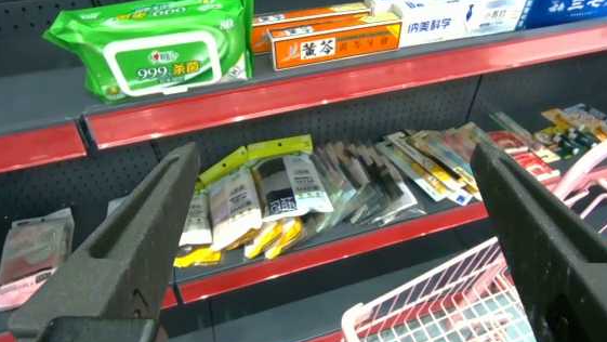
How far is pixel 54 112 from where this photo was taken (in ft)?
1.40

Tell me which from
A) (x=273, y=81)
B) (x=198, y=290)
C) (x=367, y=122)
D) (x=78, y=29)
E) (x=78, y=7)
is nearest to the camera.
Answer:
(x=78, y=29)

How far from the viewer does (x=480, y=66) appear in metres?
0.52

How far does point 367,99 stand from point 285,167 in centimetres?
28.4

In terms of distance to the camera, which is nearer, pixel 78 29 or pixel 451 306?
pixel 78 29

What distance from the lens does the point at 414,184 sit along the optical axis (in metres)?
0.84

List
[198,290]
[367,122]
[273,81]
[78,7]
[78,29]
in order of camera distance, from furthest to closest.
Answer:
1. [367,122]
2. [198,290]
3. [78,7]
4. [273,81]
5. [78,29]

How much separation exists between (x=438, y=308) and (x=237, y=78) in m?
0.88

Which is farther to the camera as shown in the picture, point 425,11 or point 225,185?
point 225,185

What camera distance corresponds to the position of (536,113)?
106.0cm

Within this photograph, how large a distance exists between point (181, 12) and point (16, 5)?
14.67 inches

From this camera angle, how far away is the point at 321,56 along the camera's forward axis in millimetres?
478

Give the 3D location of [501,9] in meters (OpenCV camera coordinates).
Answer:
(0.288, -0.236, 0.521)

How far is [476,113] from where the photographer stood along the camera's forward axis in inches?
40.40

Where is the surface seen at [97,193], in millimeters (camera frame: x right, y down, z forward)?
(-477, 52, 837)

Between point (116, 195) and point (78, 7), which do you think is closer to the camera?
point (78, 7)

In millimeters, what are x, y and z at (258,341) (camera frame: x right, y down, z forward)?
(-123, 458, 971)

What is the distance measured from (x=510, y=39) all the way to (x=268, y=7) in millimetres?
410

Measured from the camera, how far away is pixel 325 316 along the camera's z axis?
1.01m

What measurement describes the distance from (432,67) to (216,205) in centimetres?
50.8

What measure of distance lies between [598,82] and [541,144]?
1.187 ft

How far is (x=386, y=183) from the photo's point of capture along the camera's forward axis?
2.687ft

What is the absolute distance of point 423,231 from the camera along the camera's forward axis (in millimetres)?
781
